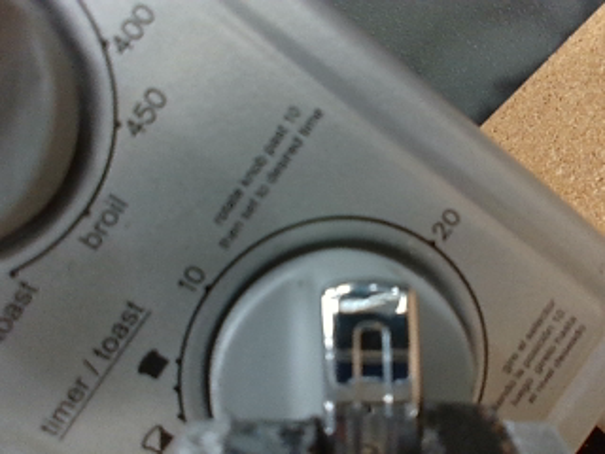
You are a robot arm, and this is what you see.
> Next, the distance between the point at (133, 326) and the point at (27, 269). (Unit: centimetres)
1.4 cm.
> In this picture, how far from the camera is the point at (133, 326)?
1: 16.0 cm
2: 75.0 cm
3: 7.4 cm
4: 34.6 cm
3
> how far away is the point at (207, 354) from the camera in this shot
1: 27.5 cm
2: 52.2 cm
3: 7.6 cm
4: 14.5 cm
3
